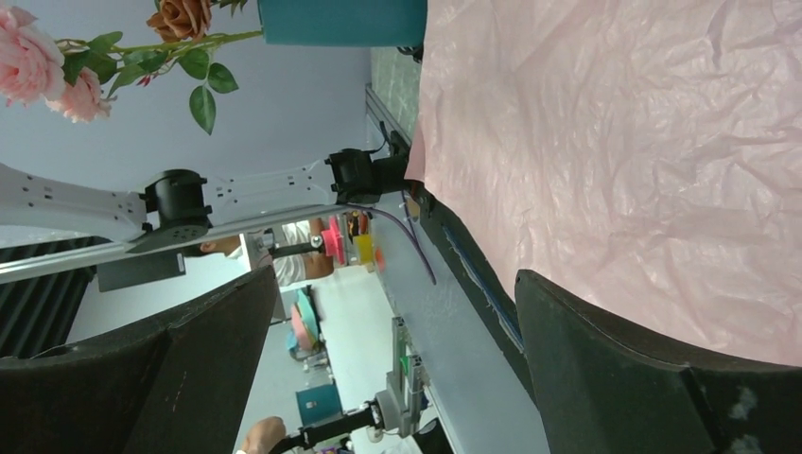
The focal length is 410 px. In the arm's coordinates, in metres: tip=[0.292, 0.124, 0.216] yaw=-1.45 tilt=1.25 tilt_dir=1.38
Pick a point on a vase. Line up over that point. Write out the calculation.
Vase: at (302, 23)
Where the gripper would land: (777, 189)
Gap right in the picture ≈ -0.429 m
Gap up in the picture ≈ 0.035 m
Picture right, in the arm's axes = (cos(yaw), sin(yaw)) = (cos(-1.45), sin(-1.45)) = (0.121, -0.993)
Picture up, in the arm's axes = (-sin(yaw), cos(yaw)) = (0.993, 0.121)
Move = gap right × picture right + gap up × picture up = -0.429 × (0.121, -0.993) + 0.035 × (0.993, 0.121) = (-0.017, 0.430) m
Goal = tip + move = (0.292, 0.124) + (-0.017, 0.430) = (0.275, 0.554) m
Length of the move = √((-0.017)² + 0.430²) = 0.430 m
Lined up already (within 0.02 m)? 0.430 ≥ 0.02, so no
